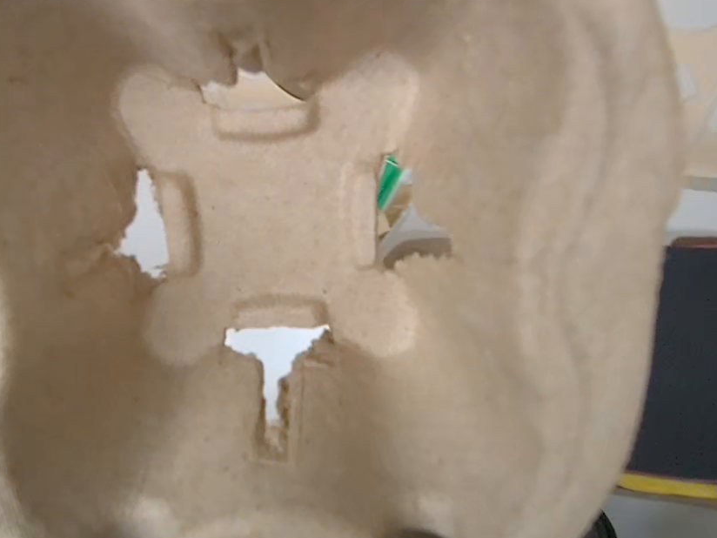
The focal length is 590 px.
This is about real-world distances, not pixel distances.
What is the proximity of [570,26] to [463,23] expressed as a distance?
1.5 cm

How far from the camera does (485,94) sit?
0.086 metres

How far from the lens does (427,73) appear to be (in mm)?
96

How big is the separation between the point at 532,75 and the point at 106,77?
6.5 centimetres

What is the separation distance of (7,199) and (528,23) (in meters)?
0.074

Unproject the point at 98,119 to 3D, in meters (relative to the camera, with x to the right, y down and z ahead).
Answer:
(-0.045, -0.024, 0.096)

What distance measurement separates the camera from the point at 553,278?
82 mm

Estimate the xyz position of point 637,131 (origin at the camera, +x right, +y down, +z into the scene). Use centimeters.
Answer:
(3.1, -1.5, 7.3)

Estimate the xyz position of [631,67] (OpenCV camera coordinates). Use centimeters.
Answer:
(3.0, -2.1, 7.1)

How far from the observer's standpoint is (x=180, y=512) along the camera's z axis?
0.093 meters

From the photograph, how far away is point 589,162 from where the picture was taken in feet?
0.248

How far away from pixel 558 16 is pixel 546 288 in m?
0.032

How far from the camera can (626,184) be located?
7.5 cm

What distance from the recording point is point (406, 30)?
87 millimetres

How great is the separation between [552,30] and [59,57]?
66 mm

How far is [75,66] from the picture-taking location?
0.083 meters

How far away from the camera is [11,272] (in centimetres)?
7.9
